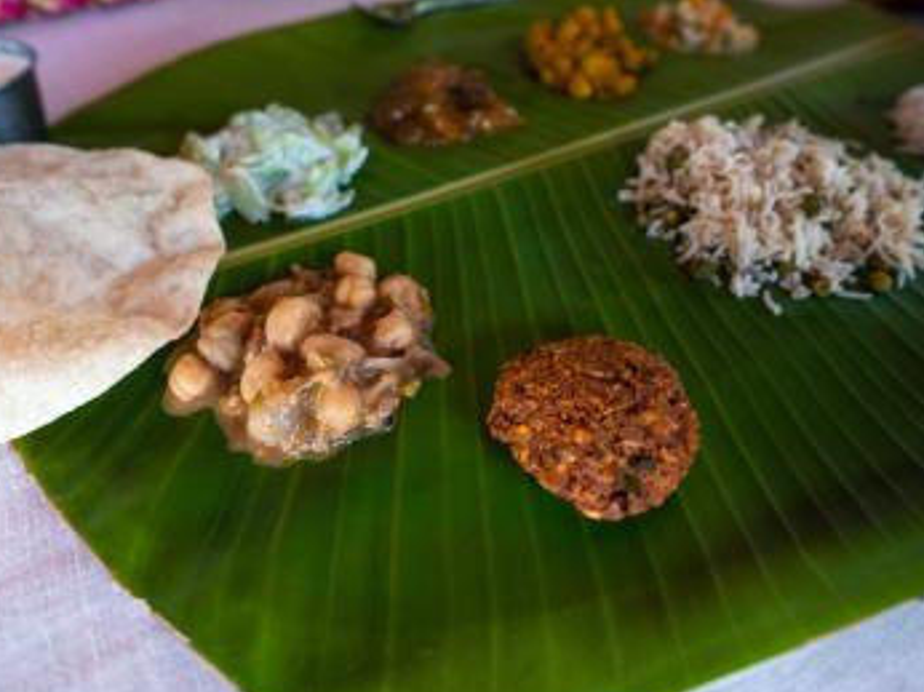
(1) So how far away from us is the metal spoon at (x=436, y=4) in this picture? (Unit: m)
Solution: 0.482 meters
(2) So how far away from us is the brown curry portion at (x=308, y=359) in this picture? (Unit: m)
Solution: 0.260 meters
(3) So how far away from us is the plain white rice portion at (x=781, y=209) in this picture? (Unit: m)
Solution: 0.319 meters
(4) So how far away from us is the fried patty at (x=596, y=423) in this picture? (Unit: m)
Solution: 0.244 meters
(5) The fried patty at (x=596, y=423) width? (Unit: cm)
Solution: 5.5 centimeters
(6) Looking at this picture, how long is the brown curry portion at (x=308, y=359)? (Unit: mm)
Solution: 80 millimeters
